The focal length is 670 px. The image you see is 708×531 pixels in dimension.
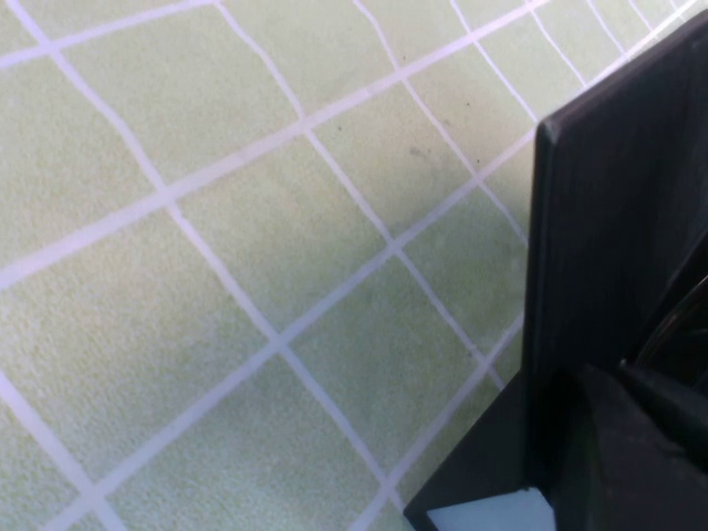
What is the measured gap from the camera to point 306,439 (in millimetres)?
138

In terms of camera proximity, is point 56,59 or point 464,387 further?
point 464,387

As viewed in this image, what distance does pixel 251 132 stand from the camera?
0.537ft

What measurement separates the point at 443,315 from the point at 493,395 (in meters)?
0.024

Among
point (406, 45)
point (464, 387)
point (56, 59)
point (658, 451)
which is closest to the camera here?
point (658, 451)

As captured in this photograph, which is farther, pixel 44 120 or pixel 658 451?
pixel 44 120

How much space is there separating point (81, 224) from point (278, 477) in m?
0.063

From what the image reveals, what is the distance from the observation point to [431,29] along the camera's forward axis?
0.731 feet

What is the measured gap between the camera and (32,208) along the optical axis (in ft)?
0.418

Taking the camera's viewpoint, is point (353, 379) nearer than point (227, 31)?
Yes

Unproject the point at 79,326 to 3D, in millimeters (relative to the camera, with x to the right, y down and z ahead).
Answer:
(-49, 10, 123)

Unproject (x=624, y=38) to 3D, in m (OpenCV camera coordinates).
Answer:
(0.124, -0.107, 0.305)

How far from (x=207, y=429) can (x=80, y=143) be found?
6.4cm

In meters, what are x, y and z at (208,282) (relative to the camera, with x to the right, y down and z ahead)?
(-0.030, 0.002, 0.141)

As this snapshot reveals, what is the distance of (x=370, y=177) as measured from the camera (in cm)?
18.0

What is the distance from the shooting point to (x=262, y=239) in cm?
15.3

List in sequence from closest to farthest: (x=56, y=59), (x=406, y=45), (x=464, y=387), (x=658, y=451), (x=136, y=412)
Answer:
(x=658, y=451) < (x=136, y=412) < (x=56, y=59) < (x=464, y=387) < (x=406, y=45)

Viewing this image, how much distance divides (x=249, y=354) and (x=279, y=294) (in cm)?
1.6

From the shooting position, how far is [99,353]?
0.123 meters

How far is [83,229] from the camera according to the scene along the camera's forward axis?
13.1cm

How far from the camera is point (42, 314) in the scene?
0.396 ft

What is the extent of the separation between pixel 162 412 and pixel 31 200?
0.047m

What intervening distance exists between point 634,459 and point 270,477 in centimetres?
7.2
